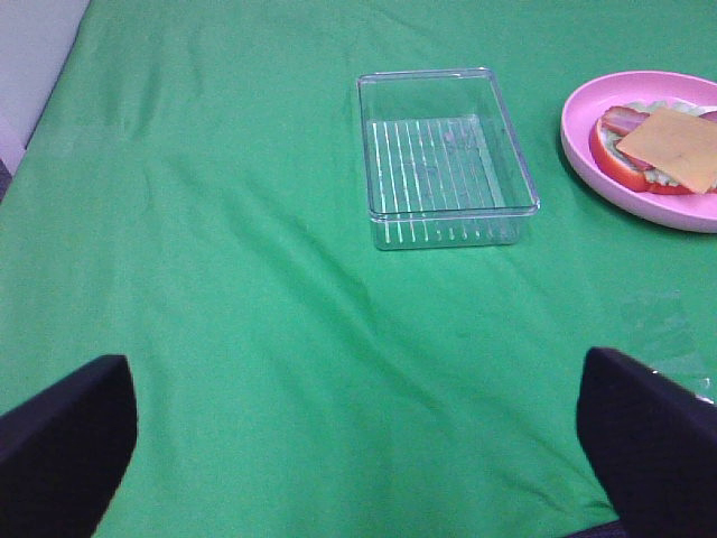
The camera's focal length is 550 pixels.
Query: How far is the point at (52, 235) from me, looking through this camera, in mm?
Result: 474 mm
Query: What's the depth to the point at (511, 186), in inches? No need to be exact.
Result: 19 in
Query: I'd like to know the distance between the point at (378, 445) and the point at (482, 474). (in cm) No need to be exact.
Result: 7 cm
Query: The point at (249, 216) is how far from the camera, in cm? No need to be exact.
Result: 49 cm
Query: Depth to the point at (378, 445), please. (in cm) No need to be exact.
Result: 36 cm
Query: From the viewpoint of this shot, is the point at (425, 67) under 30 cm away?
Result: no
